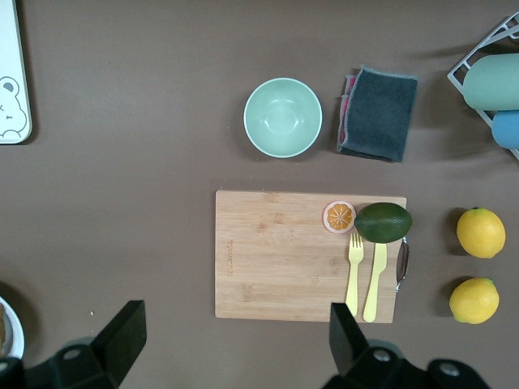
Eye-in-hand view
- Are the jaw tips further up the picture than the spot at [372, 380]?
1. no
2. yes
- 2.
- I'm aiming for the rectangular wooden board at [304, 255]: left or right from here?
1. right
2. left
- 1.
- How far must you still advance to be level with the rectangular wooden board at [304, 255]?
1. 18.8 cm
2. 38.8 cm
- 2.
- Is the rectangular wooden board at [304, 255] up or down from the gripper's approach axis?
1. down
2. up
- 1.
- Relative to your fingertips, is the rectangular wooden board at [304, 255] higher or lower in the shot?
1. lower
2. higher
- 2.
